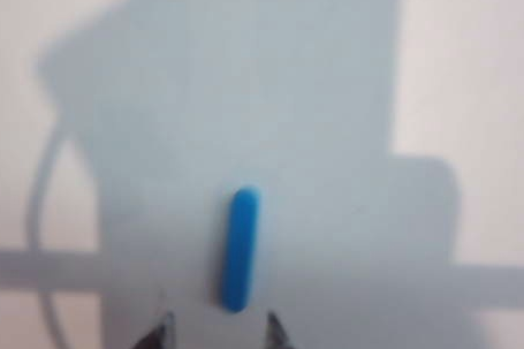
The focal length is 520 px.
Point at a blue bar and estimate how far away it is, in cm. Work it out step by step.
Location: (244, 205)
Edges: (234, 311), (246, 187)
Span in pixels = √((246 - 234)² + (311 - 187)²) = 125 px
Real span ≈ 3.3 cm
Depth = focal length · real span / span in pixels = 520 · 3.3 / 125 = 13.7 cm
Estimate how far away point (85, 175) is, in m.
0.136
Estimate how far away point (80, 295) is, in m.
0.142
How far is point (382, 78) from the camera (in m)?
0.125
